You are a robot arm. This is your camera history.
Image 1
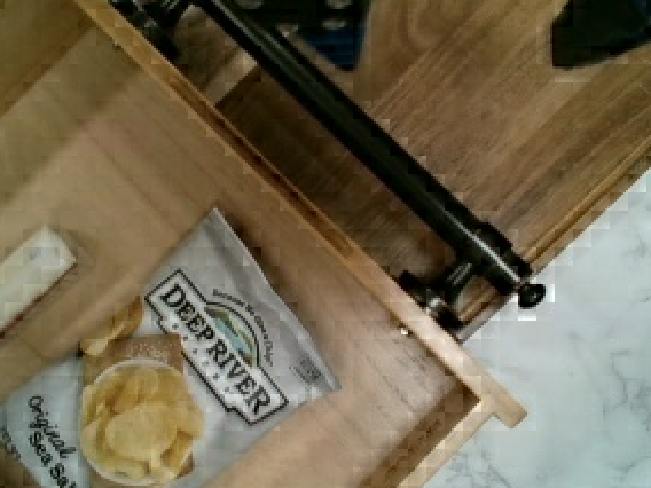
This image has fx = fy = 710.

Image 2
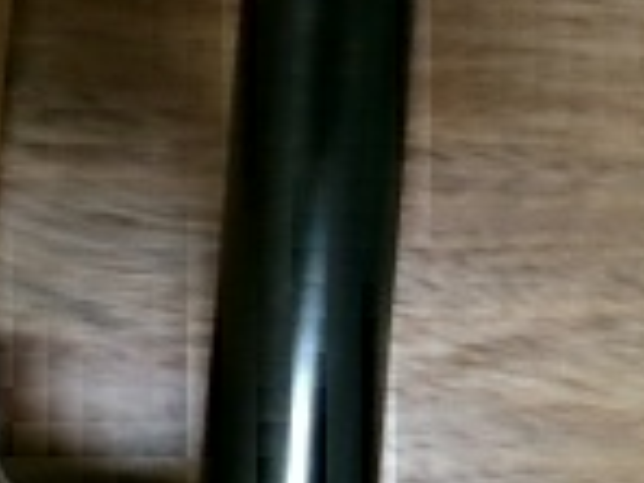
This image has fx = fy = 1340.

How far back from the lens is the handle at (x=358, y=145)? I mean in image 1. ~38.9 cm.
